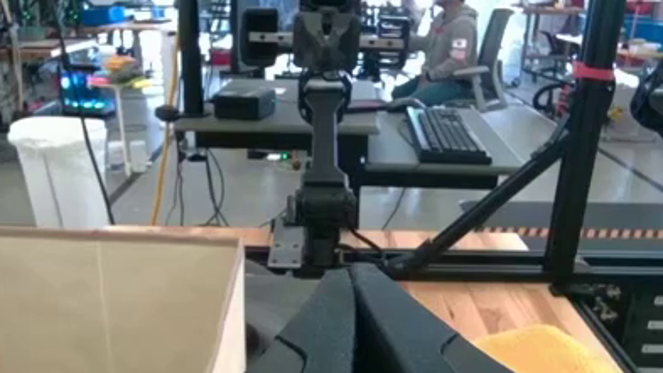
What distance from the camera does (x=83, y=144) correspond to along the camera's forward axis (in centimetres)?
265.7

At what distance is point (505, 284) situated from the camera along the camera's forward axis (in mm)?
858

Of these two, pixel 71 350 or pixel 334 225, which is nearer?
pixel 71 350

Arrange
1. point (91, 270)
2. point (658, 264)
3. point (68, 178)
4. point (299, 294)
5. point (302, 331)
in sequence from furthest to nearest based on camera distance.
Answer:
point (68, 178)
point (658, 264)
point (299, 294)
point (91, 270)
point (302, 331)

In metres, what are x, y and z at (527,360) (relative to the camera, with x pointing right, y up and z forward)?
(0.223, -0.199, 0.630)

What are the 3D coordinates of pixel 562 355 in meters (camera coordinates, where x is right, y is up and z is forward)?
(0.261, -0.191, 0.625)

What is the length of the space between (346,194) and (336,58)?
0.896 feet

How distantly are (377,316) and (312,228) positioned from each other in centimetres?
75.2

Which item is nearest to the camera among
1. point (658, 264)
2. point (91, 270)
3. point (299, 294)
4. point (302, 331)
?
point (302, 331)

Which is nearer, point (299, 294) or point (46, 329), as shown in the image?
point (46, 329)

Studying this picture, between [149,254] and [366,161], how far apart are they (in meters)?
0.786

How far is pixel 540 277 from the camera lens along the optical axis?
867 millimetres

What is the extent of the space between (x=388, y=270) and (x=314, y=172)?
7.55 inches

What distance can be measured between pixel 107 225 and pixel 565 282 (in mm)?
2621

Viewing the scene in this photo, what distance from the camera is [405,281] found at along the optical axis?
85.7cm

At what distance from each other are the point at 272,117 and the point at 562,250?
714 mm

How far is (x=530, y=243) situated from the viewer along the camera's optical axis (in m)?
1.002

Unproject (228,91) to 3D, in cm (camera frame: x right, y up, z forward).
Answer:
(-24.5, 22.3, 128.7)

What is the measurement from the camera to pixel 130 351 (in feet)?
1.751

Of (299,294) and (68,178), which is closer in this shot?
(299,294)

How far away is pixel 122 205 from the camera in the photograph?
10.587ft

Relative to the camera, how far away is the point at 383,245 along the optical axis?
3.123 ft

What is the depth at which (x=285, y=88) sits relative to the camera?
4.721 feet
